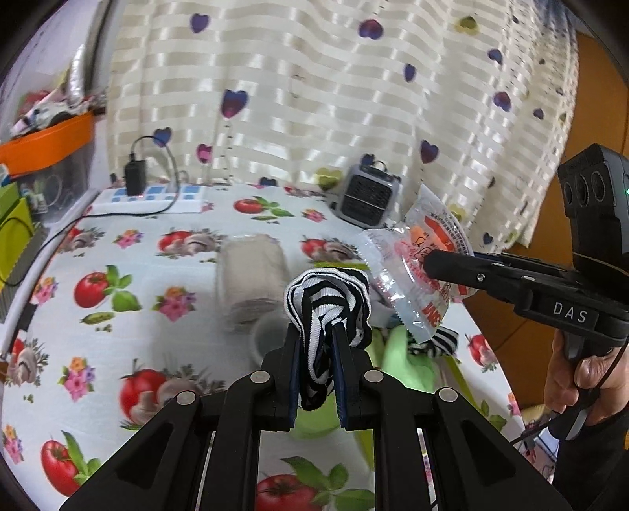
How far away from the viewer does the spot at pixel (198,399) sit, in metres? Answer: 0.064 metres.
I need to know which of the spot at pixel (496,381) and the spot at pixel (278,365) is farther from the camera. Answer: The spot at pixel (496,381).
Give me the range from the camera to the spot at pixel (388,164). (in metres) Answer: 0.607 metres.
How far is the spot at pixel (219,194) from me, looking through this camera, in metres? Answer: 0.502 metres.
Quick one: depth of the spot at pixel (190,363), in metres? Answer: 0.221 metres.
Is the spot at pixel (236,346) in excess of 0.2 metres from the lens? True or false? Answer: True.
